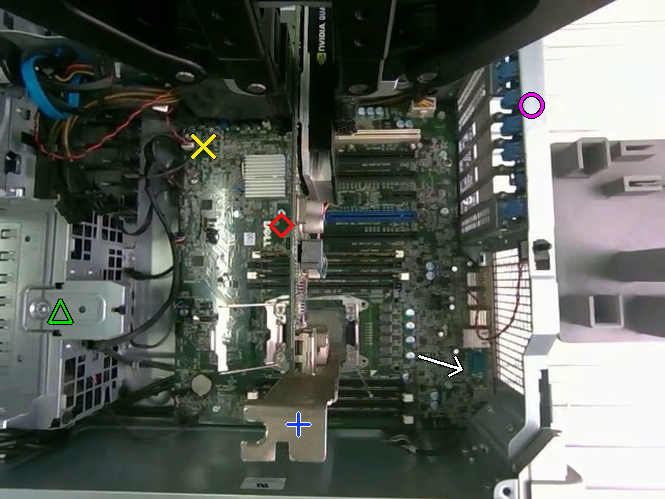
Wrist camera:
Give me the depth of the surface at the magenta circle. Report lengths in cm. 26.4cm.
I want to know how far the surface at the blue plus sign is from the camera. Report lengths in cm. 11.8cm.
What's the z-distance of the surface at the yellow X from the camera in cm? 42.7cm.
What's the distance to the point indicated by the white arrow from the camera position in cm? 39.6cm.
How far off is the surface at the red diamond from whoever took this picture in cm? 41.6cm.
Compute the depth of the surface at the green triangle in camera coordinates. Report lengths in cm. 33.6cm.
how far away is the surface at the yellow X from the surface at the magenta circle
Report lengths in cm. 31.1cm.
